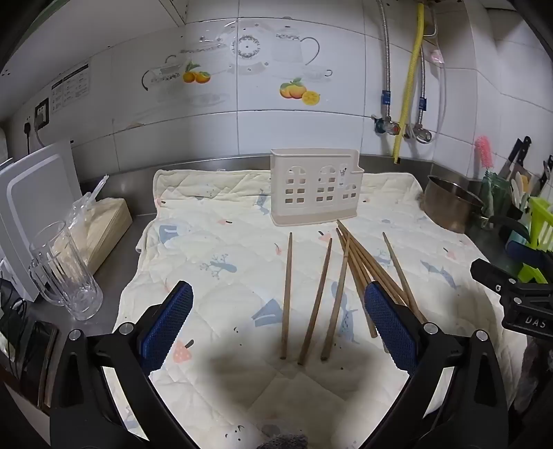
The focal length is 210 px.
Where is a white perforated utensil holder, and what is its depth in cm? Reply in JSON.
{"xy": [315, 184], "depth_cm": 39.1}
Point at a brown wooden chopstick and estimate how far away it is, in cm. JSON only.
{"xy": [327, 258], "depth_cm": 33.5}
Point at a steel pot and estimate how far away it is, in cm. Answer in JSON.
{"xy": [450, 206], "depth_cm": 38.1}
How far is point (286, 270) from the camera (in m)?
0.314
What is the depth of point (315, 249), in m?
0.359
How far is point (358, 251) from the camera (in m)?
0.342
